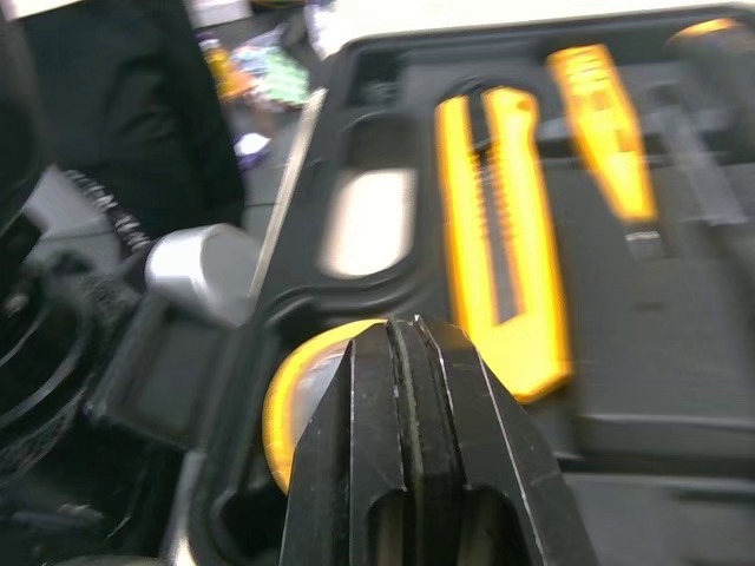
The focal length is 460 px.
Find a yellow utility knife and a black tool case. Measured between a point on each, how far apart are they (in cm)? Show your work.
Yellow utility knife: pixel (507, 294), depth: about 12.8 cm
Black tool case: pixel (649, 429), depth: about 10.6 cm
Offset across the image: about 4.1 cm
Depth offset = 12.8 - 10.6 = 2.2 cm
Total distance = sqrt(offset across the image^2 + depth offset^2) = sqrt(4.1^2 + 2.2^2) = 4.7 cm
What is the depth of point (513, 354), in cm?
11.7
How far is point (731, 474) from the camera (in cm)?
10.0
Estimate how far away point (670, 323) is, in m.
0.120
